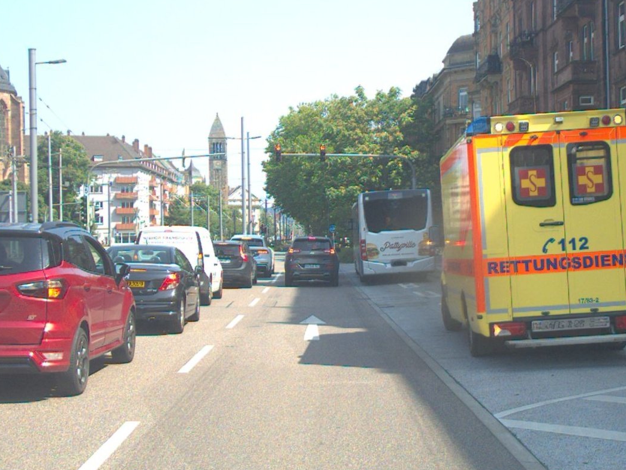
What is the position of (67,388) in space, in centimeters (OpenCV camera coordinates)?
(-232, 138, 920)

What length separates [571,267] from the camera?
35.9 ft

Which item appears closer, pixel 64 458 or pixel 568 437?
pixel 64 458

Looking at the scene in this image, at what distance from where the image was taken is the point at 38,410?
28.3ft

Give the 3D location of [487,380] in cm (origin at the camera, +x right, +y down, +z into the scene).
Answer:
(190, 151, 1052)

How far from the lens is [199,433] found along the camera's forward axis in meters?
7.48

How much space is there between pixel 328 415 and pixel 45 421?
7.69 ft

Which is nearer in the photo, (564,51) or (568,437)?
(568,437)

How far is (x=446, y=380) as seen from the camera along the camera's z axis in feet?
34.8

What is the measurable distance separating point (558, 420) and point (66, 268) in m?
4.68

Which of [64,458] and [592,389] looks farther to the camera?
[592,389]

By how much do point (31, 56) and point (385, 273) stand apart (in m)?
17.5

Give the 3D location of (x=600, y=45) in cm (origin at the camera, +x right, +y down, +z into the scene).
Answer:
(1273, -796, 4255)

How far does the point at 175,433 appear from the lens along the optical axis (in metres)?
7.56

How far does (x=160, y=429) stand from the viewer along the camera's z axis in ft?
25.1

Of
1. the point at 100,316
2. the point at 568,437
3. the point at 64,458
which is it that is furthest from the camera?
the point at 100,316

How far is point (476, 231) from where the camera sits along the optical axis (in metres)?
11.0

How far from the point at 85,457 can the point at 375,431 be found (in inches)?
88.4

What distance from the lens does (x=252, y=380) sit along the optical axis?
10314 millimetres

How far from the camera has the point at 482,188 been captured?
36.1ft

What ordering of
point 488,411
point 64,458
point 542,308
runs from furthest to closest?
point 542,308
point 488,411
point 64,458

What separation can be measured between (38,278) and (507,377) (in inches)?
198

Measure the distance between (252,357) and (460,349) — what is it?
2853 mm
